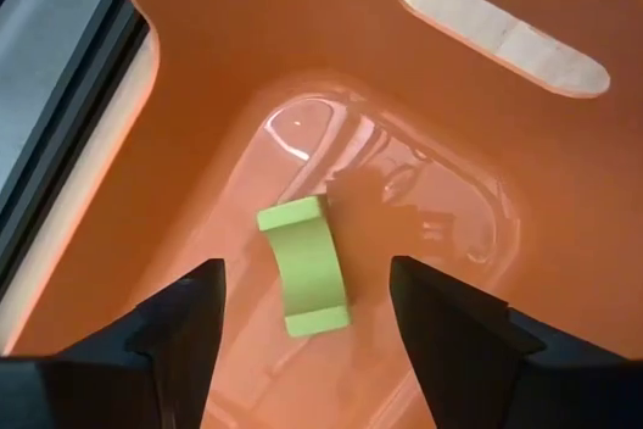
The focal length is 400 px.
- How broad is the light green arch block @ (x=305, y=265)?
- 1.1 inches.
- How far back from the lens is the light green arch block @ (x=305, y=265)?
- 7.3 inches.
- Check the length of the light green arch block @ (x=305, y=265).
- 2.4 inches.
